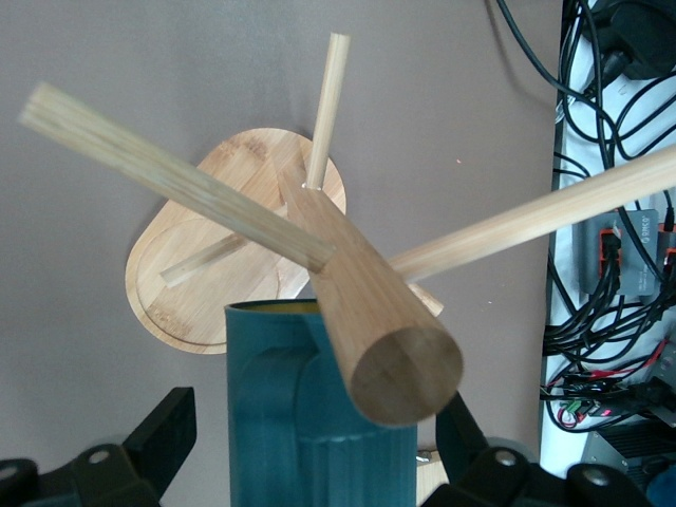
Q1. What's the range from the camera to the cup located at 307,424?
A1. roughly 4.8 inches

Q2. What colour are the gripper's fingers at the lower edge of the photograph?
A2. Black

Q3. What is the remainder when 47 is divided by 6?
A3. The remainder is 5

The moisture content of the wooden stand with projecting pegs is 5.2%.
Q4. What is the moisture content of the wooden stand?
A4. 5.2%

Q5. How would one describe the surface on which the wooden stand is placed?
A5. A plain, greyish-brown flat surface

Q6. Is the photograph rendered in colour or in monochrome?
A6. Colour

